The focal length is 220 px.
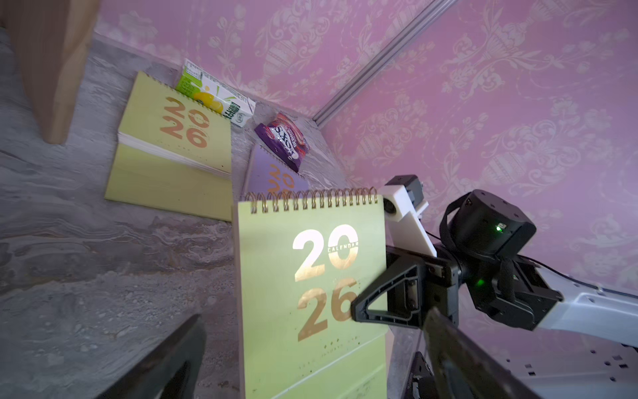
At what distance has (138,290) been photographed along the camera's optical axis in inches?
8.88

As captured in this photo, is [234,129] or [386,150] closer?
[234,129]

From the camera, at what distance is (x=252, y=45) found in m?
0.502

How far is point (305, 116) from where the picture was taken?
80.2 cm

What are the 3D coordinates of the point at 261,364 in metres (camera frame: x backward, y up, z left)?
(-0.155, -0.109, 0.038)

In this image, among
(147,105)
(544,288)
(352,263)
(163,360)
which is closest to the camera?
(163,360)

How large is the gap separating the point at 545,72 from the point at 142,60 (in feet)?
2.948

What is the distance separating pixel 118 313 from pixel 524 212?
0.849 metres

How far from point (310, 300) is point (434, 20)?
849mm

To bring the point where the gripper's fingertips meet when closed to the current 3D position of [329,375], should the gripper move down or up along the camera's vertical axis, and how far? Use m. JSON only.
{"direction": "down", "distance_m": 0.095}

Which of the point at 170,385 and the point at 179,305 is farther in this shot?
the point at 179,305

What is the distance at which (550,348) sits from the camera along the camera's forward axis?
1.945 feet

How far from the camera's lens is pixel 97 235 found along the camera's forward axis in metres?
0.223

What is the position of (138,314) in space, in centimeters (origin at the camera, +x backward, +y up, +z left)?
(-21.6, -10.7, 17.3)

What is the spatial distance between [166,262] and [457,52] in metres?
0.854

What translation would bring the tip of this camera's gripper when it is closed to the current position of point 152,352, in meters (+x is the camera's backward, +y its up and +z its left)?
(0.023, 0.003, 0.053)

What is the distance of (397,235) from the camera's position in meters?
0.257

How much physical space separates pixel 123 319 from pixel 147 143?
7.80 inches

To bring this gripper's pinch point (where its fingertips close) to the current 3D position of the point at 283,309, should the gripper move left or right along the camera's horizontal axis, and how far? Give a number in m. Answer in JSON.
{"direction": "left", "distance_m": 0.024}

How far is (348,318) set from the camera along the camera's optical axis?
0.672 feet

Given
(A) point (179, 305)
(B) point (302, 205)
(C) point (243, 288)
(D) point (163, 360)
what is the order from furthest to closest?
(A) point (179, 305) > (B) point (302, 205) > (C) point (243, 288) > (D) point (163, 360)

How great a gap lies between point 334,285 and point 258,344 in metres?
0.072

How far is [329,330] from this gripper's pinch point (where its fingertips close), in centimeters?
11.2

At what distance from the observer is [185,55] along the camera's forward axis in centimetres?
45.0

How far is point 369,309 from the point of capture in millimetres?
218

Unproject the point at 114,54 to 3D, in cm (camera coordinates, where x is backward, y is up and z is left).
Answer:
(-33.9, 20.2, 30.8)

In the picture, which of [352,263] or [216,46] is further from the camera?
[216,46]
